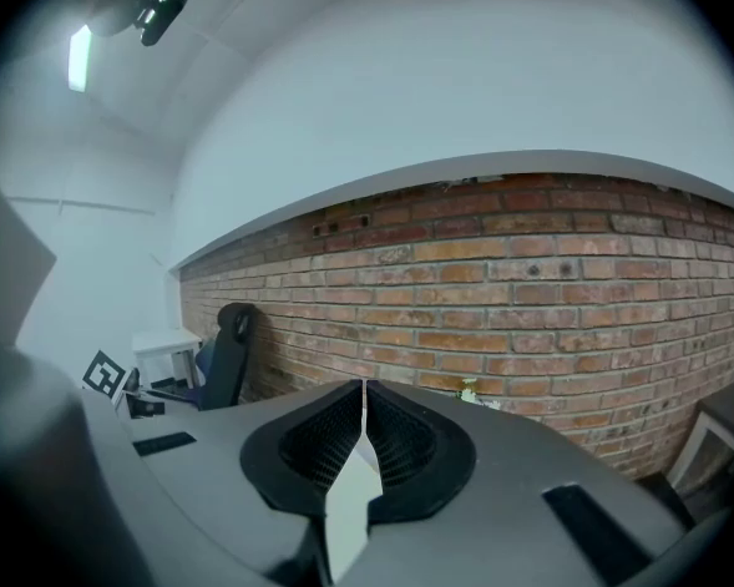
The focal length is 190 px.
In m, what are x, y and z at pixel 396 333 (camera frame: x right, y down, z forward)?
(0.085, 0.114, 0.526)

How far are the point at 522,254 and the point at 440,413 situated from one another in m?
0.477

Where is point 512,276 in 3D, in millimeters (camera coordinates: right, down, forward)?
(349, -40, 383)

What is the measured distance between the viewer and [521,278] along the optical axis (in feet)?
1.224

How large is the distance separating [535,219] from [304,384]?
93.2cm

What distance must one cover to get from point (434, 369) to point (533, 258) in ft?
1.250

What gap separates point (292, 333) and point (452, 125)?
826 millimetres

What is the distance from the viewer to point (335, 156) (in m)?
0.424

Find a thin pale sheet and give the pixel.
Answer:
[349,515]

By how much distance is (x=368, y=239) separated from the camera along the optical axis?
55.5 centimetres

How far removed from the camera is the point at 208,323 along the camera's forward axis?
1.184 meters

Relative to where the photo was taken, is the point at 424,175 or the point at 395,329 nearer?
the point at 424,175

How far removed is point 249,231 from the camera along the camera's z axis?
0.729 metres

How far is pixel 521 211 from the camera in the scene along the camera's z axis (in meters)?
0.358

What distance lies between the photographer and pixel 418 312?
49.6cm

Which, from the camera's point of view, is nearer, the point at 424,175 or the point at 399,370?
the point at 424,175

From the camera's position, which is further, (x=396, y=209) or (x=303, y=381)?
(x=303, y=381)

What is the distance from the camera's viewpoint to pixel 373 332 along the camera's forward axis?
0.560 meters
